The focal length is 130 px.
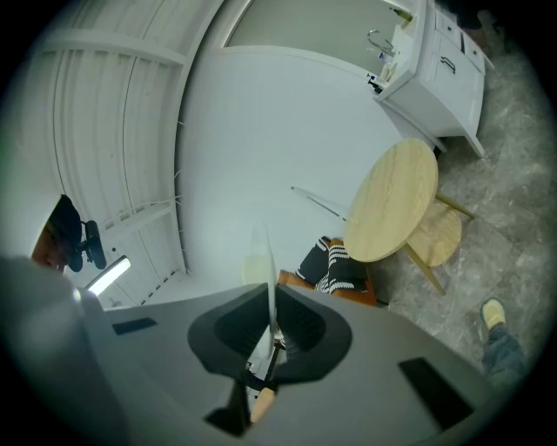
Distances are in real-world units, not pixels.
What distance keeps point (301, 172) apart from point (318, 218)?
46.7 cm

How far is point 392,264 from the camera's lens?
0.938 metres

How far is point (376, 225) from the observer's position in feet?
1.432

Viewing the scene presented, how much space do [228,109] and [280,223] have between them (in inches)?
51.99

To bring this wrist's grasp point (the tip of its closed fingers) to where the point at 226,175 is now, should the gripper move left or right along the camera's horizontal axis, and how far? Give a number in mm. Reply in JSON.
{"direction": "left", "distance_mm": 569}

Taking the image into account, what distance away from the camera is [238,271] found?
211.1 centimetres

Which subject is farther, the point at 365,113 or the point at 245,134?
the point at 245,134

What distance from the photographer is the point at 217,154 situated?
51.28 inches

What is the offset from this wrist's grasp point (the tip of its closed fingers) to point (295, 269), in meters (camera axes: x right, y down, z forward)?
(0.239, 0.600, 1.572)

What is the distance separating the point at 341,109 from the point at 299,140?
1.420ft

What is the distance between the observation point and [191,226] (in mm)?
2005

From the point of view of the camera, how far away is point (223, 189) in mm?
1481

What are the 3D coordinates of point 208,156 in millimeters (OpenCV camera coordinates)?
(-810, -747, 1344)

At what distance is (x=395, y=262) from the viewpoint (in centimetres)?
90.7

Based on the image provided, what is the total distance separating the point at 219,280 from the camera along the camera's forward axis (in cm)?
250.0

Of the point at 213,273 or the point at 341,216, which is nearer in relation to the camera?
the point at 341,216

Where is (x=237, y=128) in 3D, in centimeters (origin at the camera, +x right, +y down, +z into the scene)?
(-40.1, -90.5, 111.2)

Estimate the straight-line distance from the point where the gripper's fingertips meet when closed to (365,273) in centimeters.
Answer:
106.7

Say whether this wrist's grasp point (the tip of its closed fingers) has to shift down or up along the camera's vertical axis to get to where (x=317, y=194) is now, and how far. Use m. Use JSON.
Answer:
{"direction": "up", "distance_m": 0.291}

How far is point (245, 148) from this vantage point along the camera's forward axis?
46.58 inches

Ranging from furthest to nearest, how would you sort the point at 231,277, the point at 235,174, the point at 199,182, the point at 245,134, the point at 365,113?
1. the point at 231,277
2. the point at 199,182
3. the point at 235,174
4. the point at 245,134
5. the point at 365,113

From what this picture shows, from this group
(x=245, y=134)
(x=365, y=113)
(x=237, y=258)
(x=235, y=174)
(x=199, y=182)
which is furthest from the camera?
(x=237, y=258)

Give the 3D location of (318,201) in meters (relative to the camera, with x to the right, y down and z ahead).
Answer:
(0.384, -0.177, 1.197)

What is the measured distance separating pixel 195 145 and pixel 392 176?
6.183 feet

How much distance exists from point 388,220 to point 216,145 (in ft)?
5.255

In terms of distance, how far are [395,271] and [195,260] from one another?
10.714ft

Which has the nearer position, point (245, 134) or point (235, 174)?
point (245, 134)
